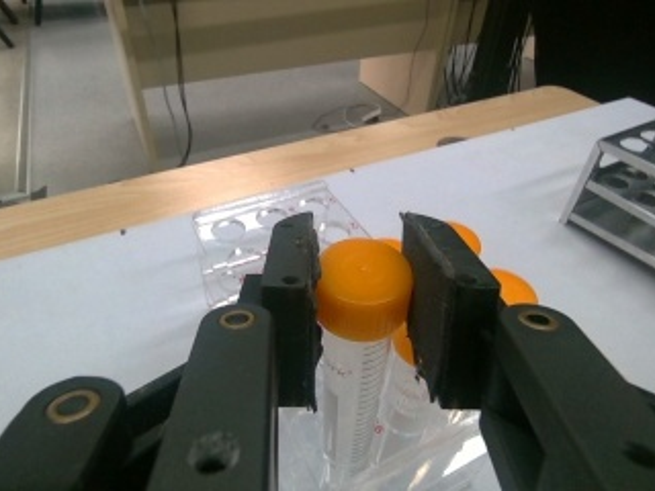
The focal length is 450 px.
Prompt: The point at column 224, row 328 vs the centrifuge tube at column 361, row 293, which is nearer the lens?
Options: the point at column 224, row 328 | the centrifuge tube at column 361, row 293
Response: the point at column 224, row 328

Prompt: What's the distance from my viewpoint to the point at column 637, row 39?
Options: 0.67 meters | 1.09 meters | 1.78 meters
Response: 1.09 meters

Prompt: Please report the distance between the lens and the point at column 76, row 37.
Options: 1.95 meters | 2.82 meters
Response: 2.82 meters

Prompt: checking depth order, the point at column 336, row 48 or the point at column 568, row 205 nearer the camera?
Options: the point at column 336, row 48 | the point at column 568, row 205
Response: the point at column 568, row 205

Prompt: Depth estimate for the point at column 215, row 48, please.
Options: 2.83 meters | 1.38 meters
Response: 1.38 meters

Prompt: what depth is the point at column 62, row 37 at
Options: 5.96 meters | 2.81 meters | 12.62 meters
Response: 2.81 meters

